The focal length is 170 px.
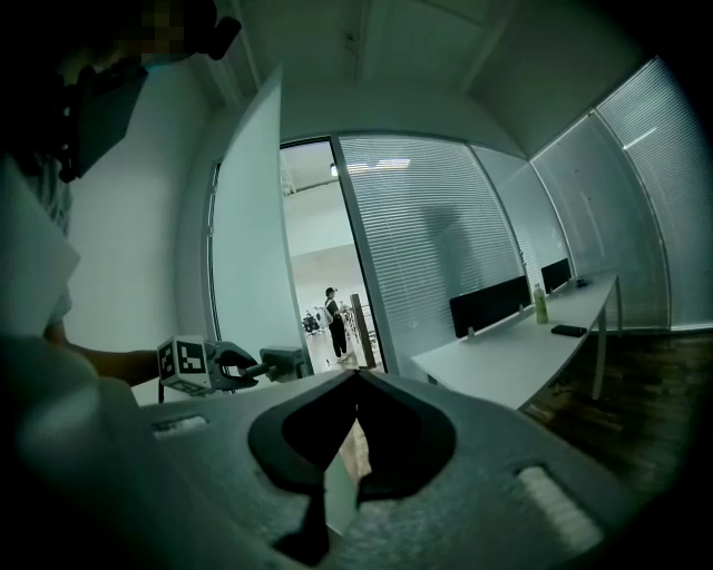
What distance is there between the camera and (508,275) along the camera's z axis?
100.3 centimetres

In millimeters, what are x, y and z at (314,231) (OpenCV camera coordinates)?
(-740, -907, 2725)

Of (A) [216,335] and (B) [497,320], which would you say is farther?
(B) [497,320]

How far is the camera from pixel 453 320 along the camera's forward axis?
0.86 metres

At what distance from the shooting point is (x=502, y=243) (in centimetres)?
103.1

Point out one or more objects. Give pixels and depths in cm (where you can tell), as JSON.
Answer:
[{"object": "person", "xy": [333, 323], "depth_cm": 274.2}, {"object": "frosted glass door", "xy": [244, 224]}]

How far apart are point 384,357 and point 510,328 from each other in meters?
0.74

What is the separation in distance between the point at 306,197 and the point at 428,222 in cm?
256.9

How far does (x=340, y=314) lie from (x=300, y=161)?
8.222ft

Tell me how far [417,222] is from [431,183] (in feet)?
1.21

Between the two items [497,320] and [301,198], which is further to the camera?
[301,198]

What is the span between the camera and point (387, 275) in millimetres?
905

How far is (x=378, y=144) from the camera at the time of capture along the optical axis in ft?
3.36

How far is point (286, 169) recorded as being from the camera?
2.15 metres

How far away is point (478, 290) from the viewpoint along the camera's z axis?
95.8 cm

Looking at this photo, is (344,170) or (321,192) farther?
(321,192)

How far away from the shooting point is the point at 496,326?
2.828 feet

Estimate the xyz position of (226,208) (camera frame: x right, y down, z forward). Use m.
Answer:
(-0.814, -0.469, 0.831)
